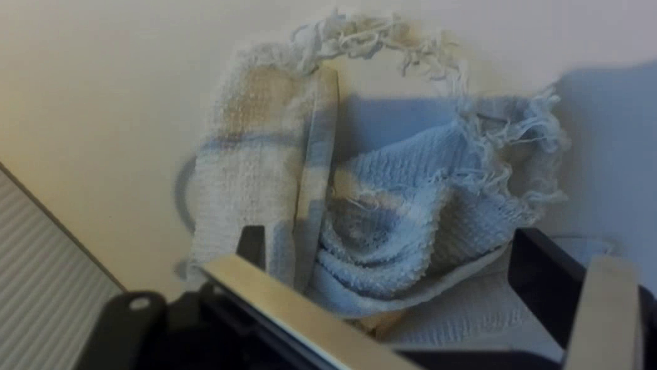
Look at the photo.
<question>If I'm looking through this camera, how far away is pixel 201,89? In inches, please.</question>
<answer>10</answer>
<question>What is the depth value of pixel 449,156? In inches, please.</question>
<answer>10</answer>
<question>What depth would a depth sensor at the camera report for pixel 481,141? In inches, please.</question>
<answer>9</answer>
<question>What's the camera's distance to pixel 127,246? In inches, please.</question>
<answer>13</answer>
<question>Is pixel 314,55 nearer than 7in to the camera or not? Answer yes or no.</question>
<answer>no</answer>
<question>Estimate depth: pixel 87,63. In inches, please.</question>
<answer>10</answer>
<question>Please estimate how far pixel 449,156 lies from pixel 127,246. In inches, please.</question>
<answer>9</answer>
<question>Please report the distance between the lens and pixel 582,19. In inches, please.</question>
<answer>9</answer>
